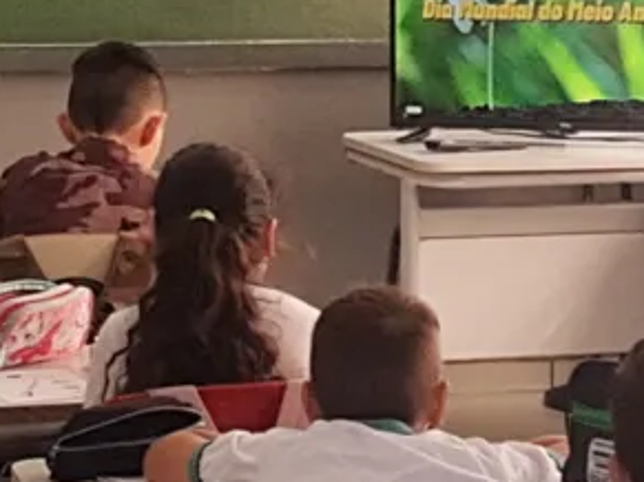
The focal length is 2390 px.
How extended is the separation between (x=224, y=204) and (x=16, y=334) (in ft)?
1.31

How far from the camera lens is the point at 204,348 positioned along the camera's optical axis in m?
3.16

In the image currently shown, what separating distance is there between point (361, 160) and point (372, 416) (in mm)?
2645

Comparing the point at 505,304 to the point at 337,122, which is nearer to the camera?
the point at 505,304

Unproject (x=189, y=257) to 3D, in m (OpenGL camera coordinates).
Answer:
(-0.17, -0.02, -3.18)

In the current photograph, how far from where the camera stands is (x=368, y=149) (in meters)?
5.27

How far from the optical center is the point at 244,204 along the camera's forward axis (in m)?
3.24

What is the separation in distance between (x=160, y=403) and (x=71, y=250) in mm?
818

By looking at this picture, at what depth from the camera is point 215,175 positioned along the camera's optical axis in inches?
126

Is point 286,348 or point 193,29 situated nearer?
point 286,348

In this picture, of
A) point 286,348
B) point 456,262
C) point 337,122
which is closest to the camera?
point 286,348

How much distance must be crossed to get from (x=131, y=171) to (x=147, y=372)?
105 cm

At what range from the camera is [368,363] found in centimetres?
272

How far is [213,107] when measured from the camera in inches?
239

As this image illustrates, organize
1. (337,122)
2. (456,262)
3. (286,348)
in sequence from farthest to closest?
(337,122) → (456,262) → (286,348)

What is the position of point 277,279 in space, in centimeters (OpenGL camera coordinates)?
(-11, -10, -618)

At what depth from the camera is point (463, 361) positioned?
5.33 m

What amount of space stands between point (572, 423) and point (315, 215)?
368 centimetres

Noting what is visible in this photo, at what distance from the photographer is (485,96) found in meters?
5.26

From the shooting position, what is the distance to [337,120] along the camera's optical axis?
614 cm

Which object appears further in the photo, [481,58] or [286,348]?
[481,58]

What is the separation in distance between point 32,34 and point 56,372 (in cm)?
258

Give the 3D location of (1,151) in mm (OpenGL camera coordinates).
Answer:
(-792, 222, -5981)
